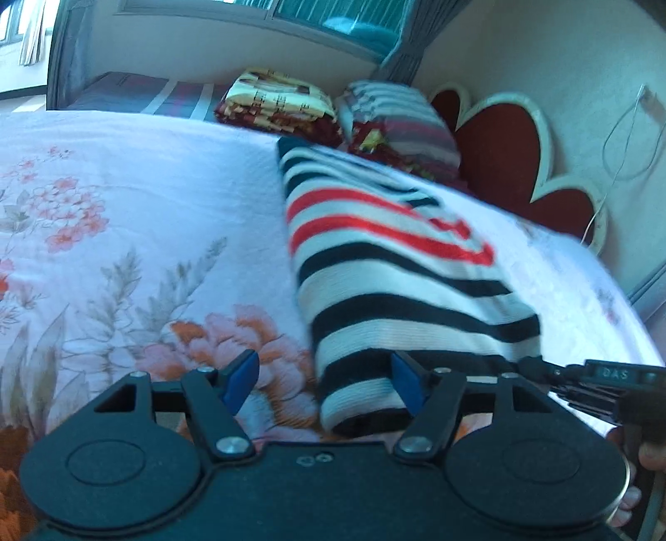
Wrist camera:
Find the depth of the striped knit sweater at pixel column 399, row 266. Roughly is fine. In camera coordinates, the striped knit sweater at pixel column 399, row 266 has a depth of 20 cm.
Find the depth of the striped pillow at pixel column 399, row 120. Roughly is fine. In camera coordinates, the striped pillow at pixel column 399, row 120 has a depth of 120 cm.
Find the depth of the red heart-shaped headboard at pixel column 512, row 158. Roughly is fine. In camera coordinates, the red heart-shaped headboard at pixel column 512, row 158 has a depth of 118 cm.
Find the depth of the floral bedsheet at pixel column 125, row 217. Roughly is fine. In camera coordinates, the floral bedsheet at pixel column 125, row 217 has a depth of 20 cm.
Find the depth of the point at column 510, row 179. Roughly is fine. In camera coordinates, the point at column 510, row 179 has a depth of 120 cm.
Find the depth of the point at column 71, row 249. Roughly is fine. In camera coordinates, the point at column 71, row 249 has a depth of 16 cm.
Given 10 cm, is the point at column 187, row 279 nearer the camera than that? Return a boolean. False
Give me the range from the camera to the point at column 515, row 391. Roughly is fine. From the viewpoint of this photo, the point at column 515, row 391 is 8 cm away.
